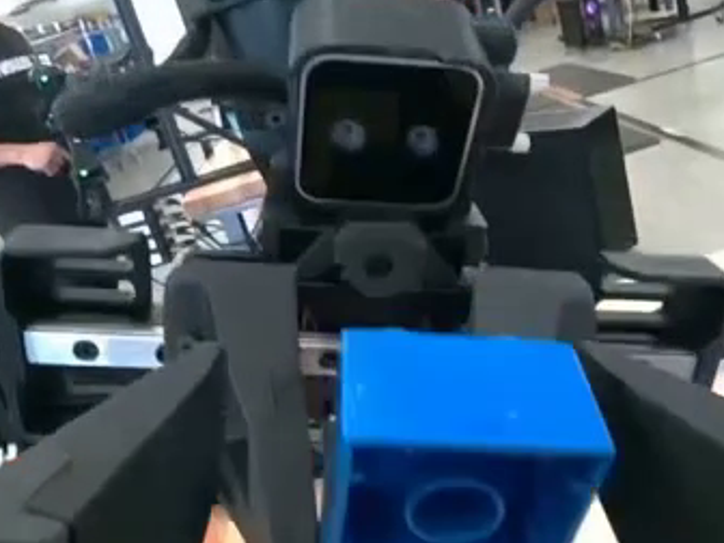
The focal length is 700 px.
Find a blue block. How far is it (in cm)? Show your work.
Position in the image: (475, 444)
Edges: (329, 483), (589, 502)
Apparent size = √((589 − 329)² + (502 − 483)²) = 261 px
Actual size ≈ 3.1 cm
Depth = focal length × actual size / apparent size = 700 × 3.1 / 261 = 8.3 cm
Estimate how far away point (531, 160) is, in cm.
246.5
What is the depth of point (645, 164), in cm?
343.0
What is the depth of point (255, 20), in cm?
22.3
